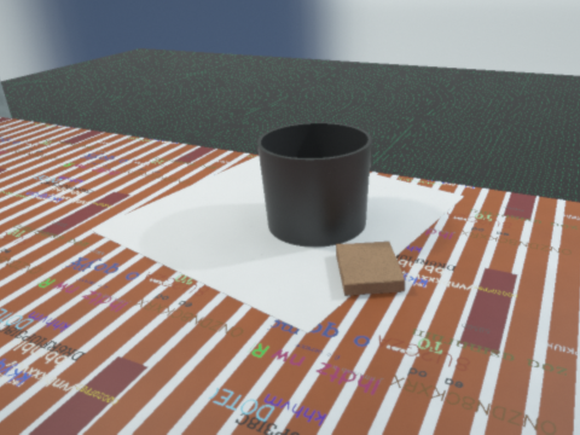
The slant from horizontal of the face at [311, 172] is 88 degrees.
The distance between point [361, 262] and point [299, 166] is 0.106m.
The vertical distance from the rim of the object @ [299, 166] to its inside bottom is 0.087m.
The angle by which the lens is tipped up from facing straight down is 63 degrees.
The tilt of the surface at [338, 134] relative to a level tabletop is 88 degrees.
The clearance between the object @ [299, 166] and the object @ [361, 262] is 0.018m.
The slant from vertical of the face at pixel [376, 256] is 90 degrees.
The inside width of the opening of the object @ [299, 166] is 0.109m.
